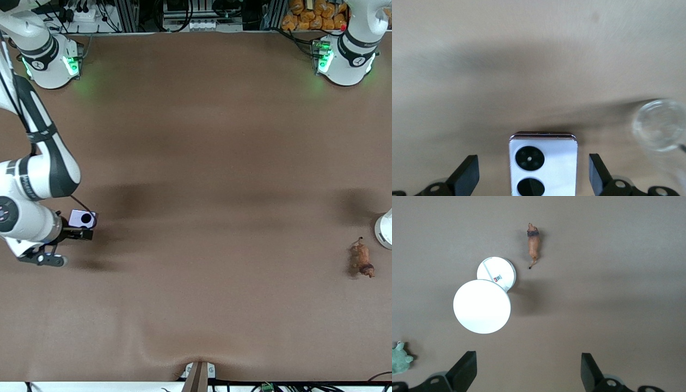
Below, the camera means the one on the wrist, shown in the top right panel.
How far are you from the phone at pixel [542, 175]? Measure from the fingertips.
The gap is 2.4 in.
